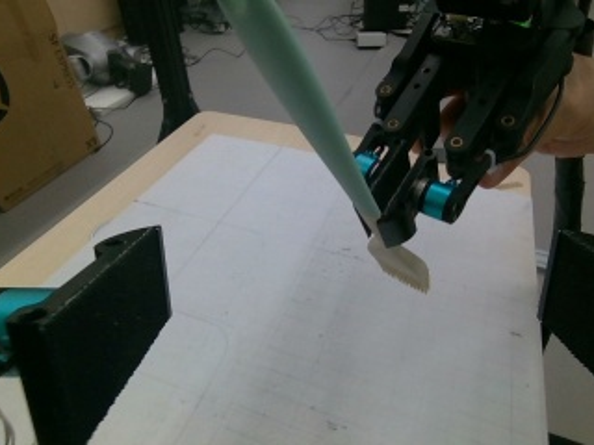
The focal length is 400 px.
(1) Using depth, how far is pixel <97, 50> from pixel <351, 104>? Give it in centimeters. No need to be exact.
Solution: 138cm
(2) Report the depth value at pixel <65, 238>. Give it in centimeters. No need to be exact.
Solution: 51cm
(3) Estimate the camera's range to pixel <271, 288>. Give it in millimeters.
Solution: 430mm
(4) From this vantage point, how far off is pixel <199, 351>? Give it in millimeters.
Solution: 377mm
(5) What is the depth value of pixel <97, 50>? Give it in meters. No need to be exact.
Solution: 2.17m
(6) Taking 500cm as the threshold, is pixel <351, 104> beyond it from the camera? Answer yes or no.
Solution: no
